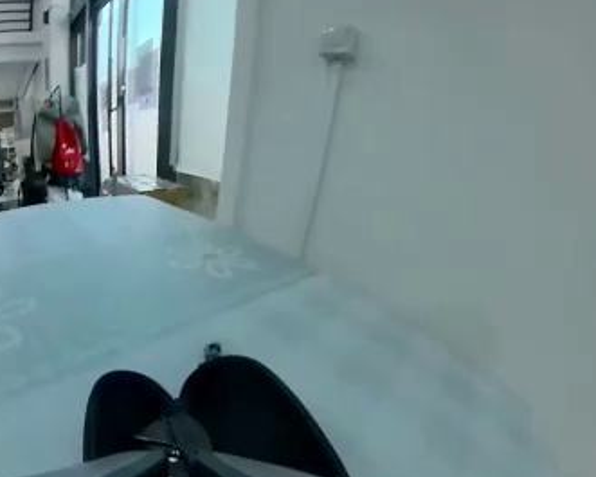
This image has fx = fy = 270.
the surface at <87, 123> camera distance: 93.8 inches.
farther of the surface at <393, 272> and the surface at <305, 346>: The surface at <393, 272>.
distance camera to the surface at <388, 155>: 26.0 inches.
the surface at <54, 425> distance from the surface at <135, 162>: 91.5 inches.
shallower of the surface at <54, 425> and the surface at <135, 162>: The surface at <54, 425>.
the surface at <305, 431> depth from viewpoint: 5.4 inches.
distance from the surface at <87, 123> to the surface at <305, 431>: 135.2 inches.
range the surface at <388, 155> to the surface at <393, 272>: 10.2 inches.
